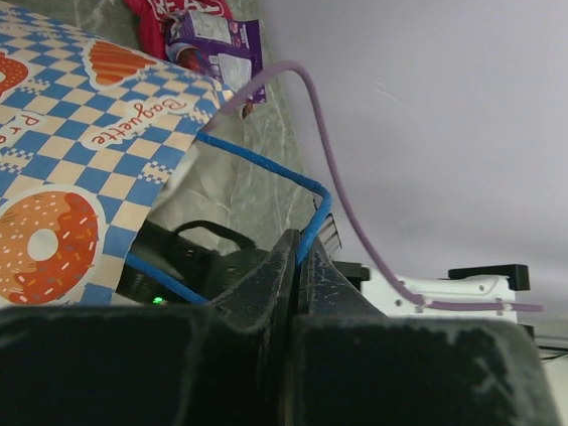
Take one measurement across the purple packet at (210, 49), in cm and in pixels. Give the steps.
Real size: about 14.8 cm
Edge pixels: (166, 43), (261, 58)
Size in pixels = sqrt((261 - 166)^2 + (58 - 43)^2) = 96 px
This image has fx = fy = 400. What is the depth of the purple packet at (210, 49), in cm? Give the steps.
Depth = focal length * real size / size in pixels = 400 * 14.8 / 96 = 61.7 cm
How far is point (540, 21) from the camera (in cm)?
63.4
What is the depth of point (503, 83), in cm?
69.2
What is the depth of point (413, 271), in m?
0.92
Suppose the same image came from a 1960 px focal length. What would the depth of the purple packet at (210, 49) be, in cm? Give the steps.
Depth = focal length * real size / size in pixels = 1960 * 14.8 / 96 = 302.2 cm
